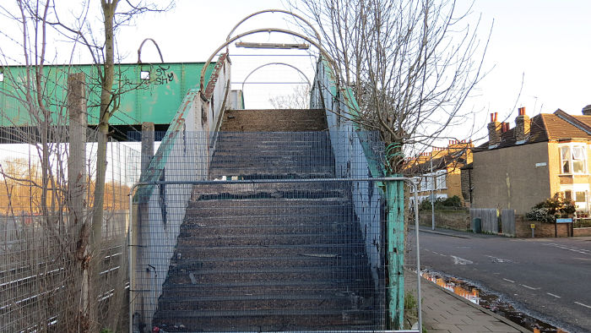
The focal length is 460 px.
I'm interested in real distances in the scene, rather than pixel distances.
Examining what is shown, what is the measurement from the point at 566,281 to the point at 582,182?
23.5 meters

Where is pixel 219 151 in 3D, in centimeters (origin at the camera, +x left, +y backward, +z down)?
(159, -955, -31)

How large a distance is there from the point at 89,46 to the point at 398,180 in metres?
4.08

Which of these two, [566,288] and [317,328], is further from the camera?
[566,288]

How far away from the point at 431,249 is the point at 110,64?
18.3 metres

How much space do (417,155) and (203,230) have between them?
11.8ft

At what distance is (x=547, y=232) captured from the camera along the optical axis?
28.3 metres

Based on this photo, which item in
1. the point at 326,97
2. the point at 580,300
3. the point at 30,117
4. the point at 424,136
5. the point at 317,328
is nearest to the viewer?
the point at 30,117

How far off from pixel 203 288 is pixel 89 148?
7.09ft

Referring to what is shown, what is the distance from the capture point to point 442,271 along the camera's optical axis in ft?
46.7

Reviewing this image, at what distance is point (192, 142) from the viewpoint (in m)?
7.47

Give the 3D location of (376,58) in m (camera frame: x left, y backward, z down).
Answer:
(-1.17, -6.59, -1.54)

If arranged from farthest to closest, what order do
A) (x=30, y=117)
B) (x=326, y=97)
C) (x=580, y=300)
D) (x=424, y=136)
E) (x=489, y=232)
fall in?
(x=489, y=232) → (x=326, y=97) → (x=580, y=300) → (x=424, y=136) → (x=30, y=117)

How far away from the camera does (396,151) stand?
7.00 metres

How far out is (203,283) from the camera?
5.78m

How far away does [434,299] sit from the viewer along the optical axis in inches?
352

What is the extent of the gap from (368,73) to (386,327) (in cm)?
352

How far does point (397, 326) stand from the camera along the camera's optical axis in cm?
539

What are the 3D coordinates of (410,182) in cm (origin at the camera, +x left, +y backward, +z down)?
(-137, -547, 19)

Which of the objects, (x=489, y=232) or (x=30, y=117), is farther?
(x=489, y=232)

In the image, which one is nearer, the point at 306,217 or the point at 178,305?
the point at 178,305

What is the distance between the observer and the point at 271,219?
6742 millimetres

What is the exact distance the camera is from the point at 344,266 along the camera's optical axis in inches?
223
